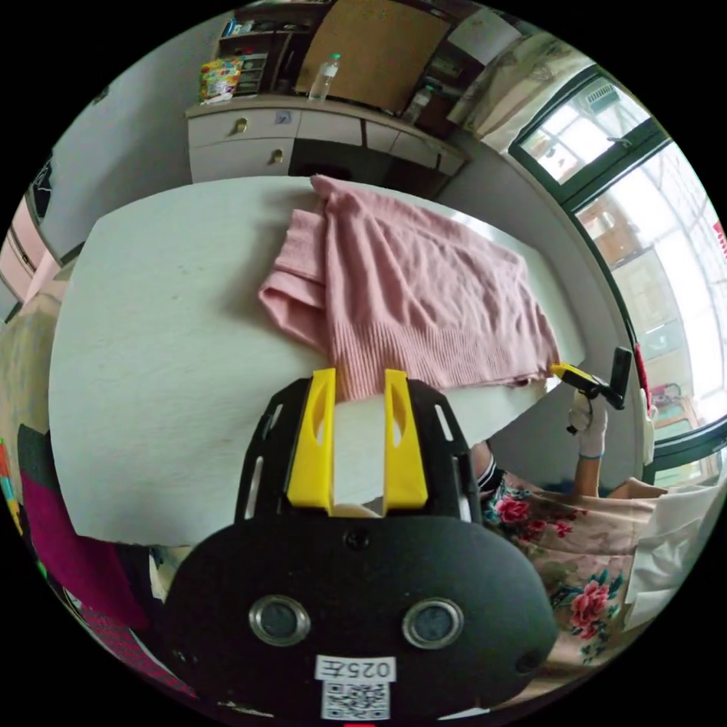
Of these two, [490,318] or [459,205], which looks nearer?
[490,318]

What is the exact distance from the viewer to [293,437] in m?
0.078

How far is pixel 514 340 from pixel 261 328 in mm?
345

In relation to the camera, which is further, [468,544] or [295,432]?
[295,432]

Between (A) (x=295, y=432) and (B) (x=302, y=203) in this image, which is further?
(B) (x=302, y=203)

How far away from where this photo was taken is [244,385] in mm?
159

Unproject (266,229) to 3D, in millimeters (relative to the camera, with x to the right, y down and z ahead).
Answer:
(-111, -154, 205)

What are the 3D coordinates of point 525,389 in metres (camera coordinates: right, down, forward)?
(0.258, 0.040, 0.282)

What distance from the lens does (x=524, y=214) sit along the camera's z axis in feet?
2.029

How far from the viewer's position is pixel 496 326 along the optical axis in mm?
278

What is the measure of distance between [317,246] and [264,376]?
0.475ft

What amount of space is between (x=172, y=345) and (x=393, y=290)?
21.8 centimetres

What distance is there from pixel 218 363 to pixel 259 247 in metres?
0.131

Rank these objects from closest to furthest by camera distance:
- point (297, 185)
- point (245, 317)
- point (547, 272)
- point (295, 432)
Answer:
1. point (295, 432)
2. point (245, 317)
3. point (297, 185)
4. point (547, 272)

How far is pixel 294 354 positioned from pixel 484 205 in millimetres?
1145

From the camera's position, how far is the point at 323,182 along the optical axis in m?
0.229

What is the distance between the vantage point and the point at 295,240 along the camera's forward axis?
20.0 cm

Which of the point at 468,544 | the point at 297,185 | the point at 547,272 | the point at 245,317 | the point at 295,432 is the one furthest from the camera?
the point at 547,272

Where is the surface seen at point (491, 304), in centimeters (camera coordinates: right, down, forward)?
(19.5, -9.1, 28.9)

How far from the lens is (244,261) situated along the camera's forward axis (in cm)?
18.6

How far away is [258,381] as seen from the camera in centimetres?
16.4

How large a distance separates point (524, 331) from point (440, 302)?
191 millimetres

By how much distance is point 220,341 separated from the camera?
0.161m
